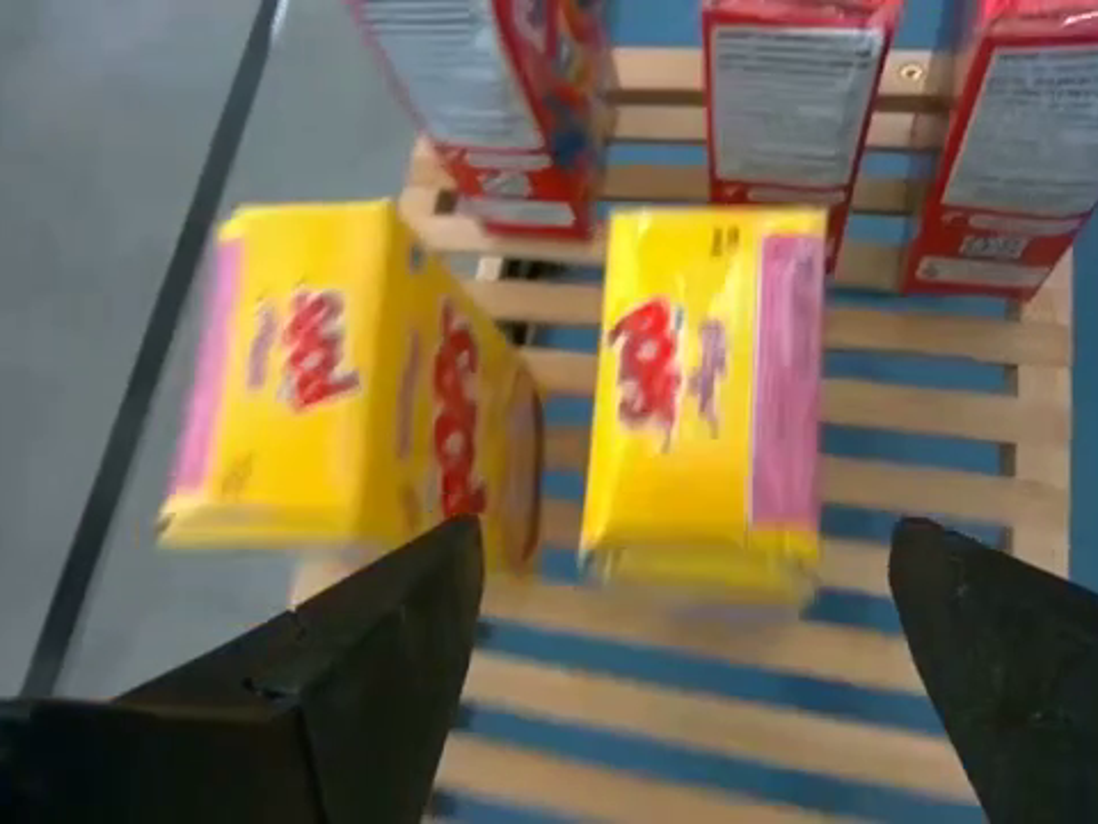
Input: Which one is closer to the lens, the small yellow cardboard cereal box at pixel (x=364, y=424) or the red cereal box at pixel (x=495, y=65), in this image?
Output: the small yellow cardboard cereal box
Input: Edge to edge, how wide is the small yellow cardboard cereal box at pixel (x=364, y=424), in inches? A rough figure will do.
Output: ~3 inches
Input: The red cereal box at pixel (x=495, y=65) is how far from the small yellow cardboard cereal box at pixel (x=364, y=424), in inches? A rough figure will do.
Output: ~4 inches
